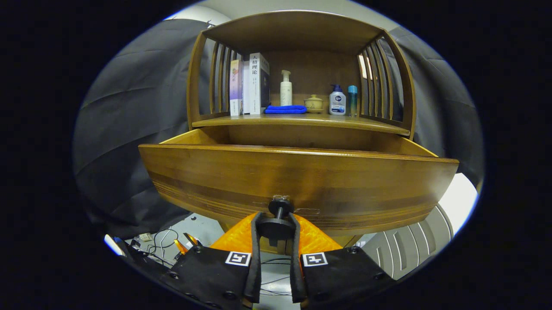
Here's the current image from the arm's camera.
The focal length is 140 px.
> What distance separates the white pump bottle near x=286, y=88 from the camera?
44.6 centimetres
> What distance separates pixel x=242, y=243 from the camera?
8.5 centimetres
> What distance separates the small lidded pot near x=313, y=103 from the camera?
46.1 centimetres
> What distance separates the folded blue cloth near x=285, y=110 from the camera?
42.4 centimetres
> What distance separates the white-and-blue pump bottle near x=337, y=100 from the camera?
44.0 centimetres
> What distance separates pixel x=338, y=165 from the camera?
12.1 centimetres
> Distance, the white pump bottle near x=286, y=88 to the small lidded pot near x=313, y=103?
11.8 centimetres
> How far off is the countertop near x=345, y=122 from whoever took this picture?
24.2 centimetres
